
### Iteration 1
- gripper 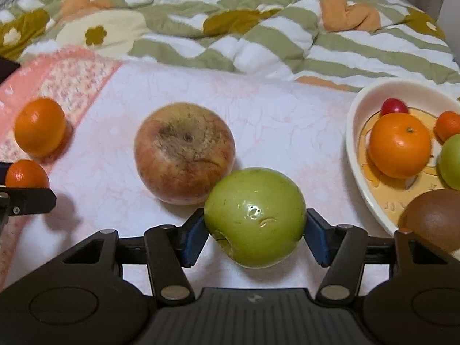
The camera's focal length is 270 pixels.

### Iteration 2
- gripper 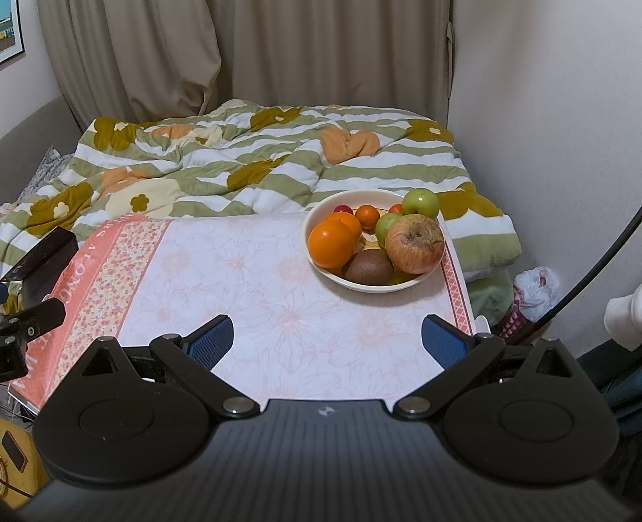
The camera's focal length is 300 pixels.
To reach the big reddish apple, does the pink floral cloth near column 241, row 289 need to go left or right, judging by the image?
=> right
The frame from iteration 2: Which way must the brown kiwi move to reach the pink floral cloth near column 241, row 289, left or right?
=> left
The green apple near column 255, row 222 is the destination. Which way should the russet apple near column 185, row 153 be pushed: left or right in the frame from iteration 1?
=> right
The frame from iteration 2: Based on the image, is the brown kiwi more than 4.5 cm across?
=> yes
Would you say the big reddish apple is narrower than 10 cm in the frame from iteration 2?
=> yes
